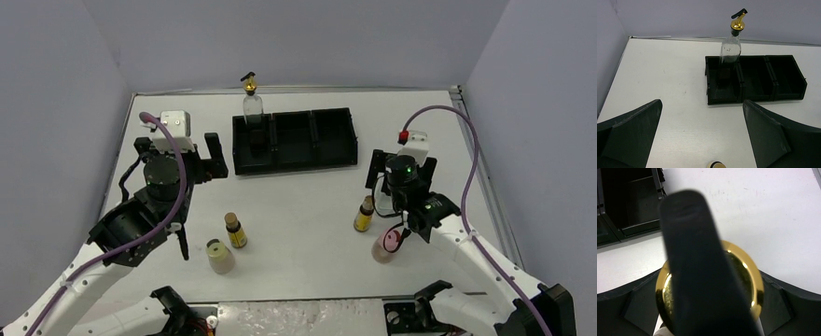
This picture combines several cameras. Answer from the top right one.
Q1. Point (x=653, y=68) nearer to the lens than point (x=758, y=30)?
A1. yes

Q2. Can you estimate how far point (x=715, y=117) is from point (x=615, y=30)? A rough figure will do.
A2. 0.57 metres

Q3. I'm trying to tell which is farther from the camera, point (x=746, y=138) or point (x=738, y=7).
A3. point (x=738, y=7)

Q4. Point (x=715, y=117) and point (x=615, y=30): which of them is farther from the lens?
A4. point (x=615, y=30)

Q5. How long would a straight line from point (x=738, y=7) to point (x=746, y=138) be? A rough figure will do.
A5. 0.52 metres

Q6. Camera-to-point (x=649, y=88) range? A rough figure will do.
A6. 0.53 metres

